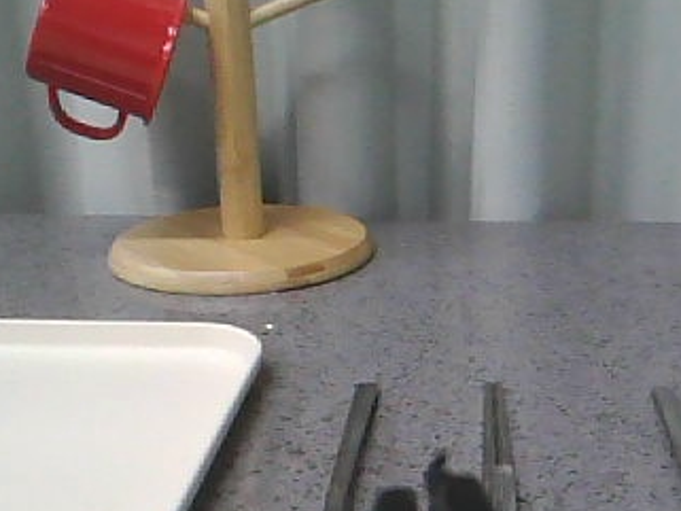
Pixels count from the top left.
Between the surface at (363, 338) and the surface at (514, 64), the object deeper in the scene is the surface at (514, 64).
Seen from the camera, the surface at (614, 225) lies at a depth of 664mm.
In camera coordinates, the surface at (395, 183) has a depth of 695mm.
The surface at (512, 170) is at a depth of 664mm.
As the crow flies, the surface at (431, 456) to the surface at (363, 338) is 120mm.
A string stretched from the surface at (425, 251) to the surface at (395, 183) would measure 90mm.
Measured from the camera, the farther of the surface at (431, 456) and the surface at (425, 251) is the surface at (425, 251).
